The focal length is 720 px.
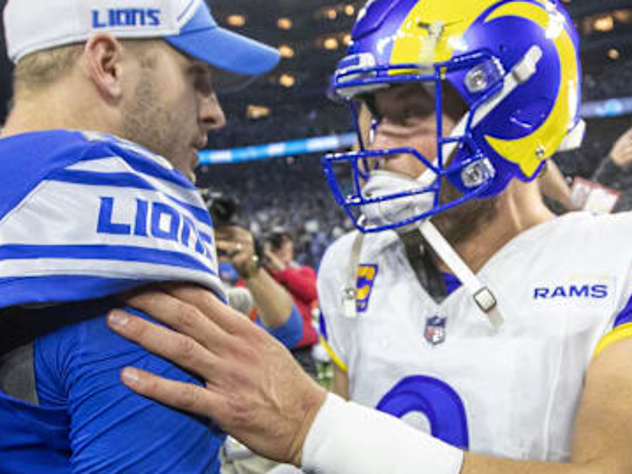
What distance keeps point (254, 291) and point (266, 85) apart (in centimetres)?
3177

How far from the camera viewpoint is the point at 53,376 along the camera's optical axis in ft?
3.10

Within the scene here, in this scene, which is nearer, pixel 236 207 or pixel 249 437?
pixel 249 437

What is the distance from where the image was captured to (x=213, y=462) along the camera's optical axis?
1.03m

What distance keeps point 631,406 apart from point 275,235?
19.4ft

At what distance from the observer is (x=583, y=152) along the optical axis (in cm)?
2754

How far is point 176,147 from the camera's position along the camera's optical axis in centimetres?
145

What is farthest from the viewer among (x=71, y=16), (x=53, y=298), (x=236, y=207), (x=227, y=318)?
(x=236, y=207)

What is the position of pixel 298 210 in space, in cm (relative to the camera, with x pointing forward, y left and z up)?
(3531, 88, 127)

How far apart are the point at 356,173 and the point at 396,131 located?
13cm

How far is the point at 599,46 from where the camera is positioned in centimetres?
3527

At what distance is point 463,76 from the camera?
1530 millimetres

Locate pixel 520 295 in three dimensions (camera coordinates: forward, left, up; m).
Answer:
(1.48, -0.41, -0.12)

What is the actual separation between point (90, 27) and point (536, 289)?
3.32 ft

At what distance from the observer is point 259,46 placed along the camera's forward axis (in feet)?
5.83

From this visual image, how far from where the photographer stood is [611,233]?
148 cm

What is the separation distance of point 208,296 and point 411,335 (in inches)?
26.4

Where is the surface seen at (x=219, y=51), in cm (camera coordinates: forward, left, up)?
(154, 21, 39)

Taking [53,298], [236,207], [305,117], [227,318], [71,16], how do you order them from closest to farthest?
[53,298] → [227,318] → [71,16] → [236,207] → [305,117]

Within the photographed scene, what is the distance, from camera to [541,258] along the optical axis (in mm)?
1516

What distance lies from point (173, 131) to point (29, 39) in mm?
327

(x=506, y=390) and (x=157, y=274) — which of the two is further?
(x=506, y=390)

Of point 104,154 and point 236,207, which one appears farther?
point 236,207
